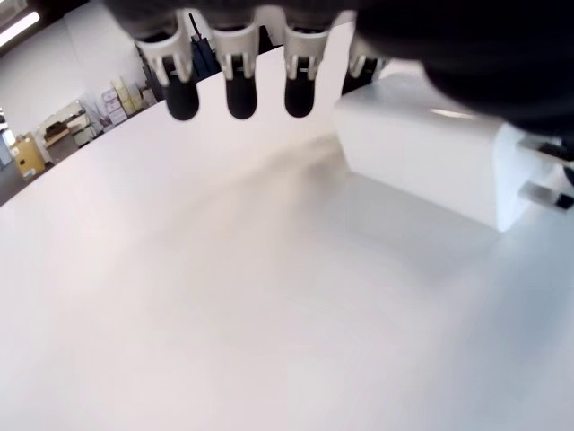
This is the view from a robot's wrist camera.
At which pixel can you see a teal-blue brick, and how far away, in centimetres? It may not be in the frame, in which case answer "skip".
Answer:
skip
Give a pixel on the charger, and its distance along the optical axis in centimetres. It may not be in the frame, in which case answer "skip".
Answer:
column 430, row 162, 10.1 centimetres
